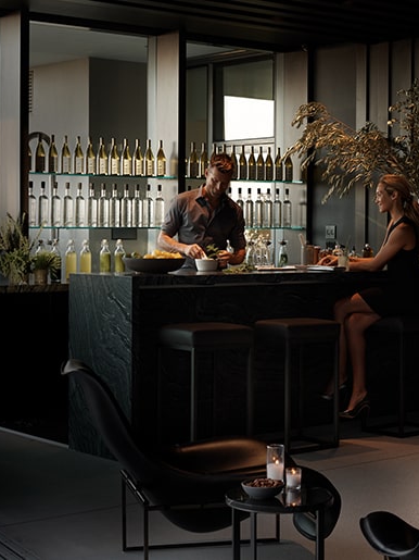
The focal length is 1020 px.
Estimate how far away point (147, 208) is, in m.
8.516
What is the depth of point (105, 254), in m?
7.926
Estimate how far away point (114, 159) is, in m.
8.422
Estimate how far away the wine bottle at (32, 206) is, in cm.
797.3
